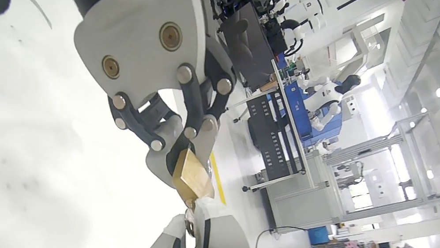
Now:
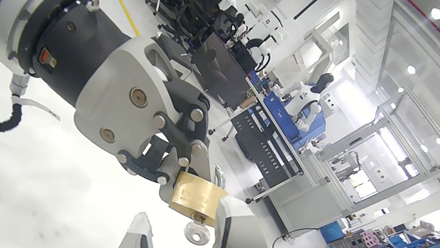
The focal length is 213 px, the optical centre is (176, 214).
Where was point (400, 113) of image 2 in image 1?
[415, 134]
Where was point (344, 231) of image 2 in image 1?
[330, 237]
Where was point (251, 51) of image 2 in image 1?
[285, 32]
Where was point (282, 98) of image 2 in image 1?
[305, 91]
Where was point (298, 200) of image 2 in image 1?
[294, 199]
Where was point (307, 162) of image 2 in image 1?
[312, 162]
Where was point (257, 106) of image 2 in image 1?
[277, 93]
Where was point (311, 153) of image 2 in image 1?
[318, 154]
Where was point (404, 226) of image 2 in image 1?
[388, 245]
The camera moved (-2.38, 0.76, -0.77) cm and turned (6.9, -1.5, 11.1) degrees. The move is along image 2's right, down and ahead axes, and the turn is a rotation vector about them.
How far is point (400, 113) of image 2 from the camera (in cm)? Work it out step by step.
Match in image 1: (415, 134)
Lens distortion: too large to triangulate
Depth ≈ 244.2 cm
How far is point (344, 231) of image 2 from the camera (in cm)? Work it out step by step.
Match in image 1: (330, 237)
Lens distortion: too large to triangulate
Depth ≈ 519.8 cm
